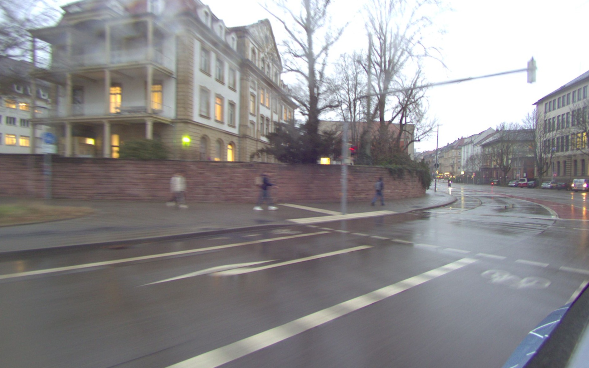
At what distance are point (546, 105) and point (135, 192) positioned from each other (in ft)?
282

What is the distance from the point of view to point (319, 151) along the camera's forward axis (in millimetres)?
17331

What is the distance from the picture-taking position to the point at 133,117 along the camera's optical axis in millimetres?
26214

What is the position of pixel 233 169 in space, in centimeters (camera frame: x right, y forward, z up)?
(-337, 1716, 79)

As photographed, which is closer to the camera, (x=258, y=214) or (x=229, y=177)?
(x=258, y=214)

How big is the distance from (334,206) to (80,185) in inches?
533

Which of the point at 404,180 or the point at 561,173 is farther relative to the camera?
the point at 561,173

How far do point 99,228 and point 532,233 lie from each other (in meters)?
12.6

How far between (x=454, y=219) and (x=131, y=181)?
15.6 metres

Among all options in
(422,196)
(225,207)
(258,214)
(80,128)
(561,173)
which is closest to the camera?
(258,214)

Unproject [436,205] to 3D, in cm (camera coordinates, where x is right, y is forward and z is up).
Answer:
(883, 1937, -131)

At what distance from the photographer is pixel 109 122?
27.3m

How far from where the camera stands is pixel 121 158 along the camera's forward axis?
1615 centimetres

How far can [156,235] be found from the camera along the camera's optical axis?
8.08 metres

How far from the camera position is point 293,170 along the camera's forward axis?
60.1 ft

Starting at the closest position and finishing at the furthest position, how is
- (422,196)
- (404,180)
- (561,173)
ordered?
(404,180) < (422,196) < (561,173)

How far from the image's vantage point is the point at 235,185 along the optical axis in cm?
1723

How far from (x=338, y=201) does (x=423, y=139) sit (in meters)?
21.5

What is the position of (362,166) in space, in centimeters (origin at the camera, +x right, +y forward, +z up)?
(456, 2088, 117)

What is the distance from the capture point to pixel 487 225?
10872 millimetres

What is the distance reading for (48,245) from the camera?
6669mm

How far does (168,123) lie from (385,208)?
21.4 meters

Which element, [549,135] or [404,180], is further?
[549,135]
